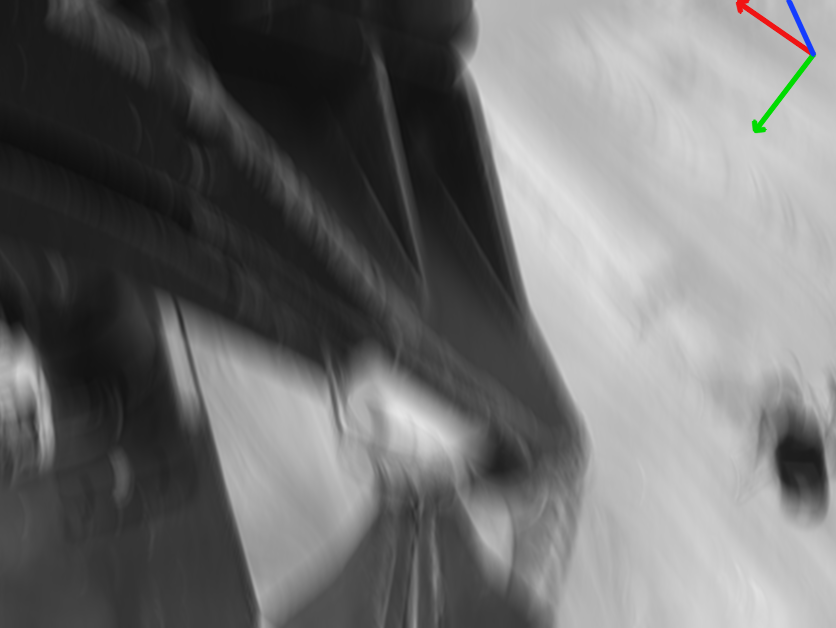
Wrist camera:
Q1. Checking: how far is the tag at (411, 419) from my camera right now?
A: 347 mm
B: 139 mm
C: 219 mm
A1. B

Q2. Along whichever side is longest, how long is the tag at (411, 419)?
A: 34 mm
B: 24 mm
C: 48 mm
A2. B

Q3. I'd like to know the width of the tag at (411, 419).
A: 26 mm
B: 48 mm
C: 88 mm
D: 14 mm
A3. D

